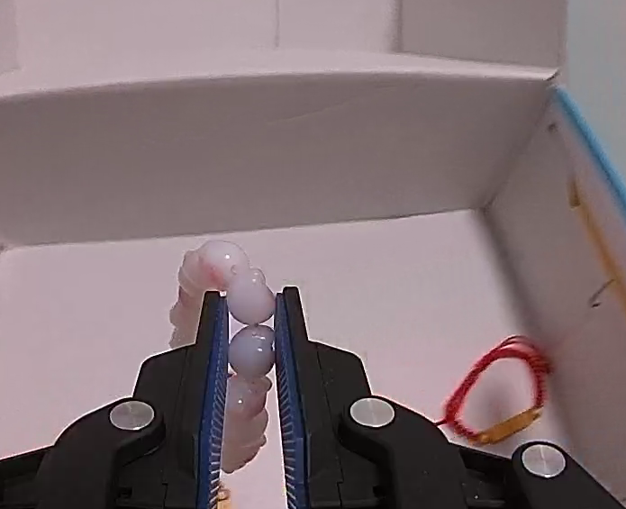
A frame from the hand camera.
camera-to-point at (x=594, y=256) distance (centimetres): 27.3
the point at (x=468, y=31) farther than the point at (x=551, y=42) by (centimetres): 8.4
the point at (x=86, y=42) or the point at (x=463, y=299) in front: point at (x=463, y=299)
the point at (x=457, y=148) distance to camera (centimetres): 31.7
